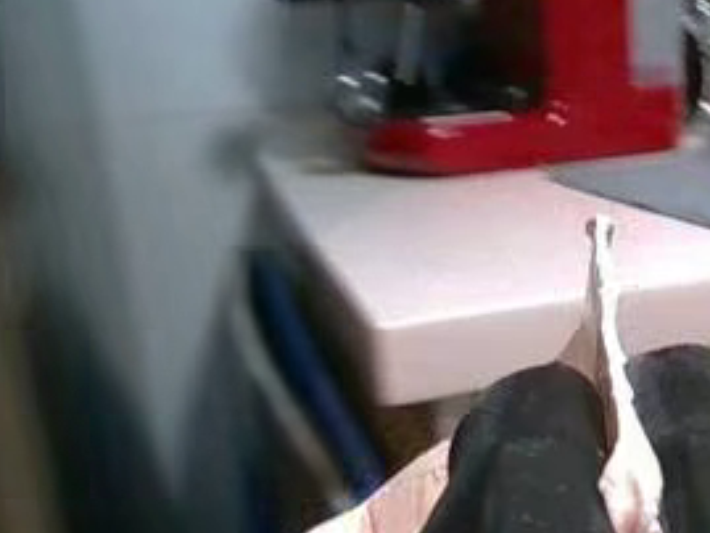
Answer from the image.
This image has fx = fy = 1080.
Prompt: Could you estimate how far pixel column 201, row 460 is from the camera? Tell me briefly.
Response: Measured from the camera, pixel column 201, row 460 is 103.9 centimeters away.

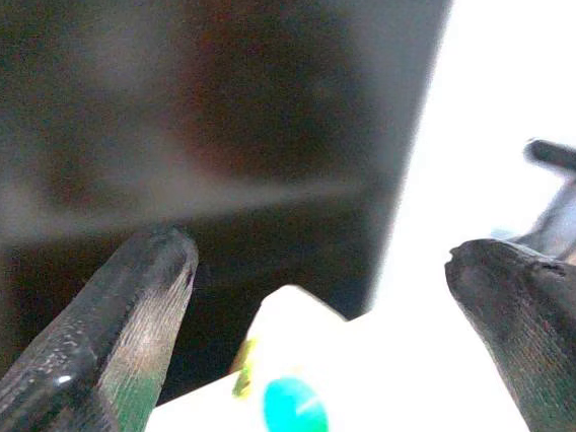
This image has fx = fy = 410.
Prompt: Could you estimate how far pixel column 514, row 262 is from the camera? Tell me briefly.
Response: Measured from the camera, pixel column 514, row 262 is 7.9 centimeters away.

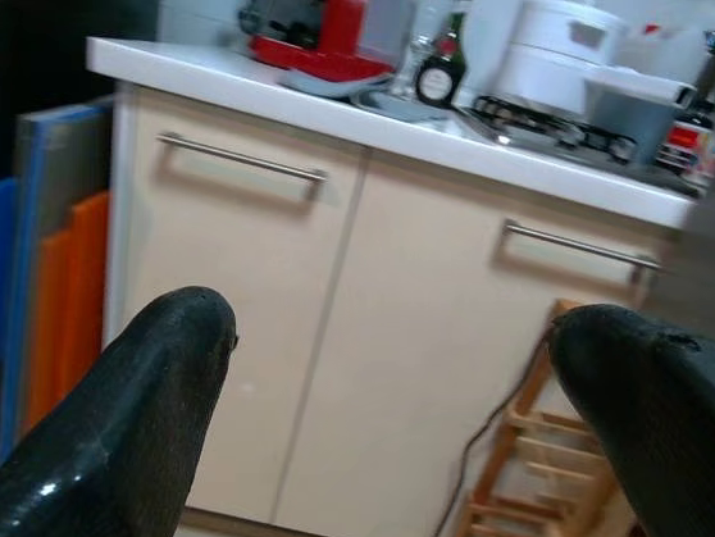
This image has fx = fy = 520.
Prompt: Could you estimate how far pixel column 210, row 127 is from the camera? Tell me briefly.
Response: Measured from the camera, pixel column 210, row 127 is 60.6 centimeters away.

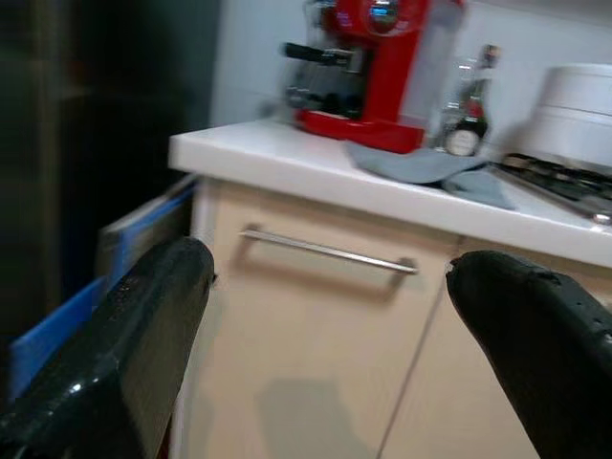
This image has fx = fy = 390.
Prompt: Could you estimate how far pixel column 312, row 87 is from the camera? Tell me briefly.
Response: Measured from the camera, pixel column 312, row 87 is 77.5 centimeters away.

